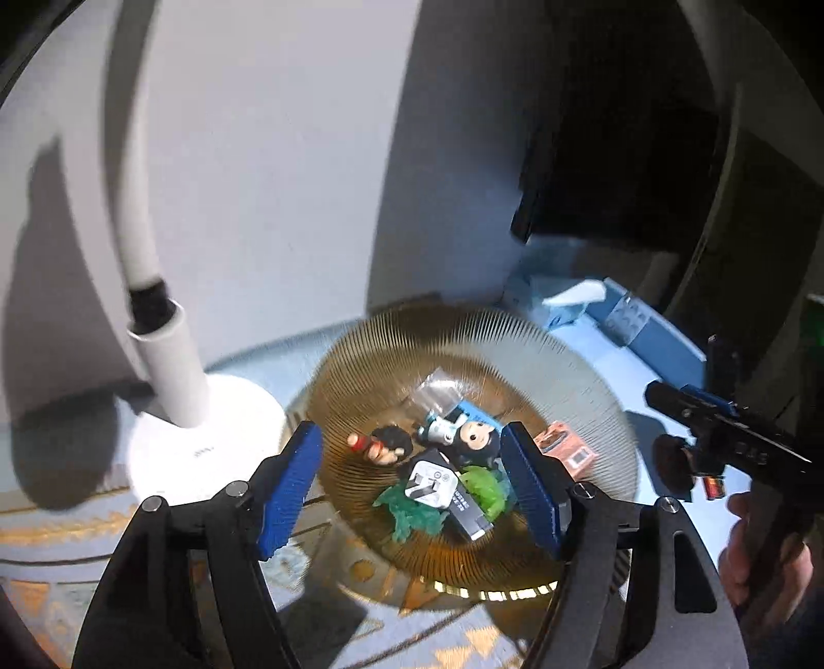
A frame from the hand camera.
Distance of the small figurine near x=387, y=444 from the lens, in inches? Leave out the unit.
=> 8.9
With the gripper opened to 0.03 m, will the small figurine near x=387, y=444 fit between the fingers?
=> nope
